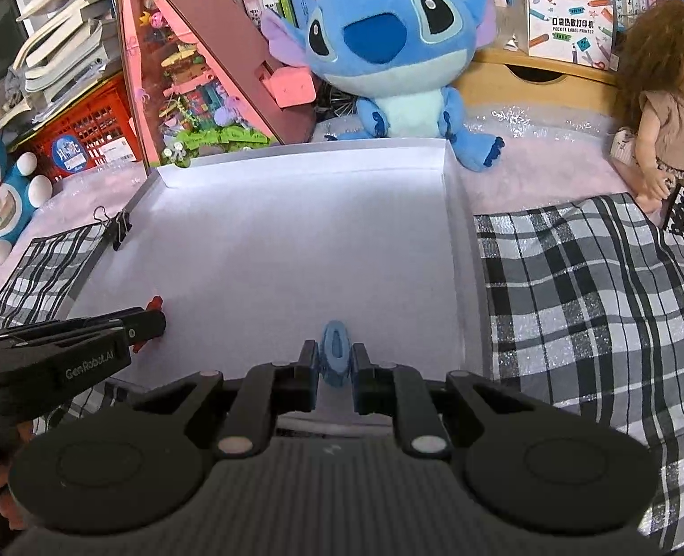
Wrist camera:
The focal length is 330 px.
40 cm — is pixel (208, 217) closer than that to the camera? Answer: Yes.
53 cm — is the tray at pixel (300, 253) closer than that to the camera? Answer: Yes.
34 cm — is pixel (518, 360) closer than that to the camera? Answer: Yes.
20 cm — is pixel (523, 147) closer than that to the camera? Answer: No.
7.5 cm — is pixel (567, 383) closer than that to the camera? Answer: No.
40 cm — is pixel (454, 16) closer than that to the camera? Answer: Yes.
